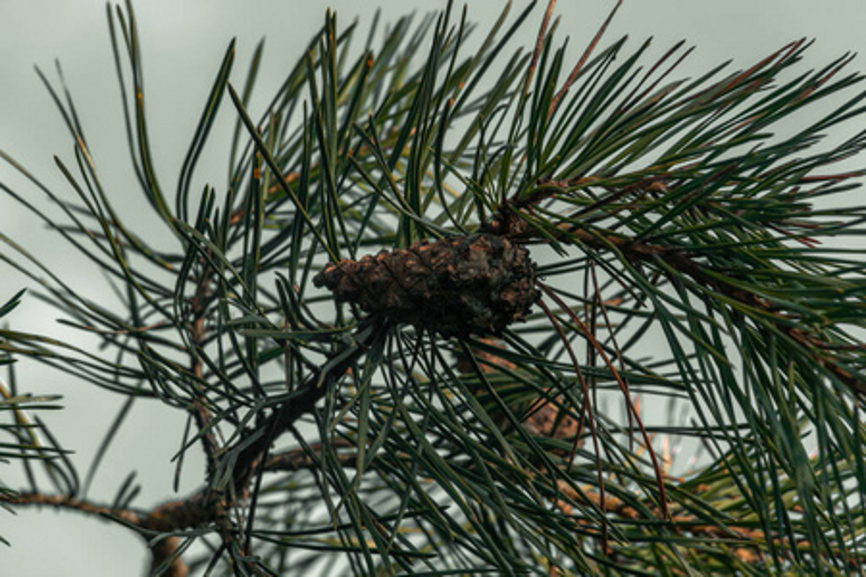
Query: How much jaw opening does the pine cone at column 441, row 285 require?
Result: 21 millimetres wide.
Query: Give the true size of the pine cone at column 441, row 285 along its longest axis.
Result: 48 millimetres, roughly.
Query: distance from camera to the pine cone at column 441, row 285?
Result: It's about 353 millimetres away.
